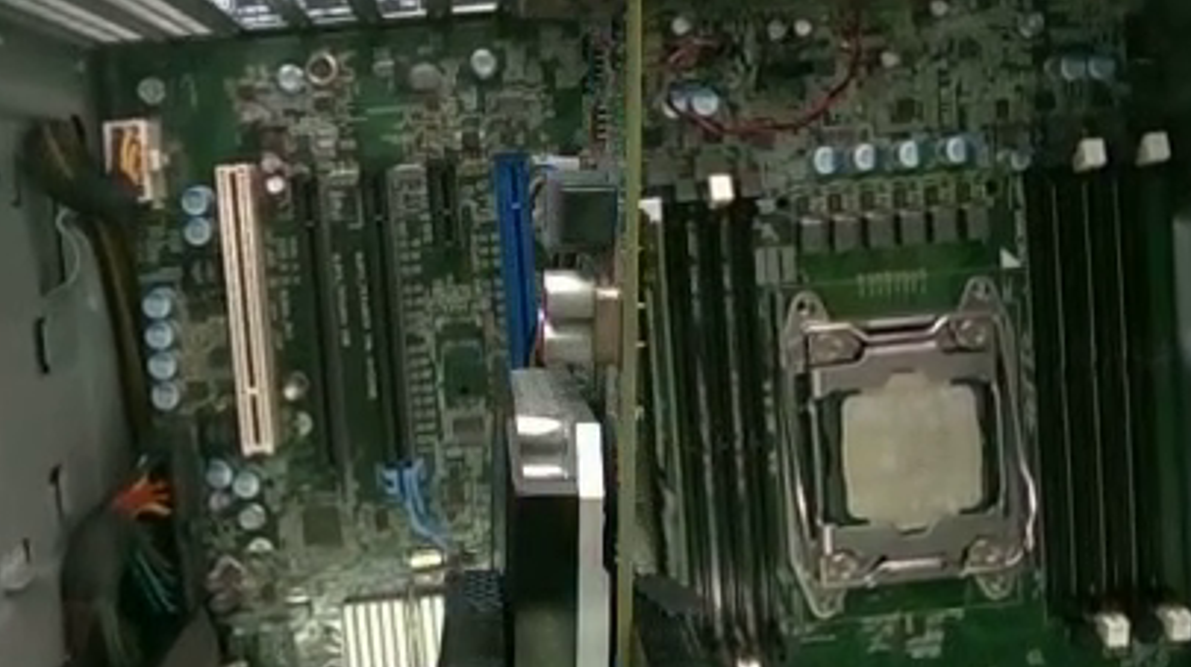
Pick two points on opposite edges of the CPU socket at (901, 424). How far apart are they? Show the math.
Real size: about 8.1 cm
Edge pixels: (891, 321), (916, 579)
Size in pixels = sqrt((916 - 891)^2 + (579 - 321)^2) = 259 px
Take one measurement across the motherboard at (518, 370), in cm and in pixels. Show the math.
Real size: about 31.5 cm
Edge pixels: (155, 389), (1169, 338)
Size in pixels = sqrt((1169 - 155)^2 + (389 - 338)^2) = 1015 px
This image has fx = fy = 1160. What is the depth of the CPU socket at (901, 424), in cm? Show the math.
Distance = focal length * real size / size in pixels = 1160 * 8.1 / 259 = 36.3 cm
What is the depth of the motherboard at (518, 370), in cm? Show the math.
Distance = focal length * real size / size in pixels = 1160 * 31.5 / 1015 = 36.0 cm
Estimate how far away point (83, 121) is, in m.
0.34
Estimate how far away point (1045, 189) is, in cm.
35.8
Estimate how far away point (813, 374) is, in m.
0.36
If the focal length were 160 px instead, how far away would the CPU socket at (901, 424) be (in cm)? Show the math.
Distance = focal length * real size / size in pixels = 160 * 8.1 / 259 = 5.0 cm
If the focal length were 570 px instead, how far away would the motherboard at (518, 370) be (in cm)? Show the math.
Distance = focal length * real size / size in pixels = 570 * 31.5 / 1015 = 17.7 cm
